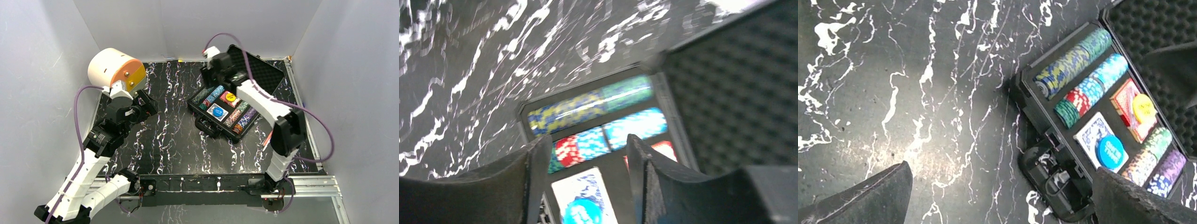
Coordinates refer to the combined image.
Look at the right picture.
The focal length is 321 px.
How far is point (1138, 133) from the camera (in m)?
0.530
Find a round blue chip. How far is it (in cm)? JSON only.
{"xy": [1110, 152], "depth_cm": 46.9}
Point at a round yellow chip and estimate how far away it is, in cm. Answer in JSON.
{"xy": [1143, 107], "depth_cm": 52.3}
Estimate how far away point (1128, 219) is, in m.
0.105
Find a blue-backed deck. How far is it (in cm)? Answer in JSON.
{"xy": [1089, 132], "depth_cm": 47.8}
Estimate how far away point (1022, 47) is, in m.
0.517
